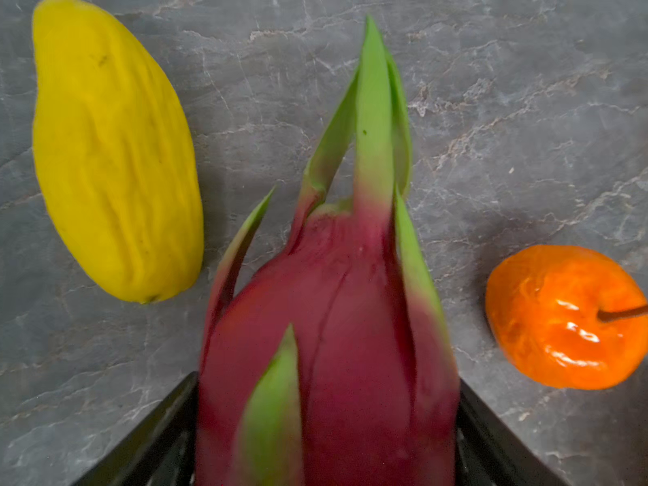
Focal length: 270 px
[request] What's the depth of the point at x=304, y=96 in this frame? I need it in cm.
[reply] Somewhere near 16.0 cm.
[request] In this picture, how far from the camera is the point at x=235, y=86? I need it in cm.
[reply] Estimated at 15.6 cm.
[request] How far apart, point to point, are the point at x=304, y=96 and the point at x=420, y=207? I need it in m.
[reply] Approximately 0.092 m.
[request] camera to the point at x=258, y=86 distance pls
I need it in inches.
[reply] It's about 6.2 in away.
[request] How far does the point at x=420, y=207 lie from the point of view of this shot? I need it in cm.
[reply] It's about 15.9 cm away.
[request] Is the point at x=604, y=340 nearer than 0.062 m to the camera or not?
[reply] No
